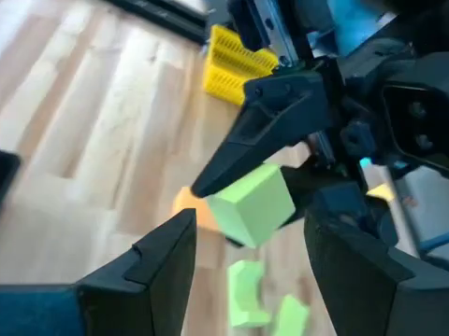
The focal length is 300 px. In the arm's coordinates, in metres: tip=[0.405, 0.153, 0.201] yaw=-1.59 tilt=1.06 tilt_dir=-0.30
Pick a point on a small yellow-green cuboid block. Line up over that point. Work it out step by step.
Small yellow-green cuboid block: pixel (249, 316)
Spot straight below the gripper: (132, 326)
Error right in the picture ≈ 0.104 m
Error up in the picture ≈ 0.012 m
Picture right, in the arm's axes = (cos(yaw), sin(yaw)) = (cos(-1.59), sin(-1.59)) = (-0.019, -1.000)
Picture up, in the arm's axes = (-sin(yaw), cos(yaw)) = (1.000, -0.019)
Move = error right × picture right + error up × picture up = 0.104 × (-0.019, -1.000) + 0.012 × (1.000, -0.019) = (0.010, -0.104) m
New position = tip + move = (0.405, 0.153) + (0.010, -0.104) = (0.415, 0.049) m
Length of the move = √(0.010² + (-0.104)²) = 0.104 m
Lined up already (within 0.02 m)? 0.104 ≥ 0.02, so no
